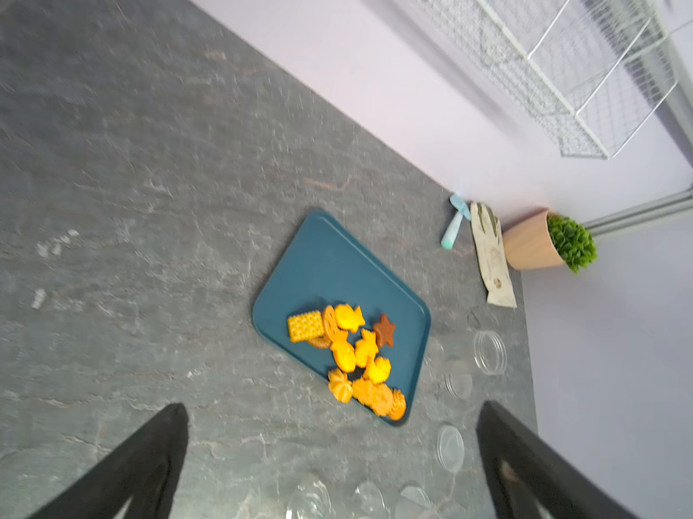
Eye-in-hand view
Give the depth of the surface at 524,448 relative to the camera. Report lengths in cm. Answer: The surface at 524,448 sits about 7.8 cm away.
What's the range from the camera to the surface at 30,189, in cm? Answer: The surface at 30,189 sits about 27.5 cm away.
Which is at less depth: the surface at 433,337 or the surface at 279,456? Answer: The closer one is the surface at 279,456.
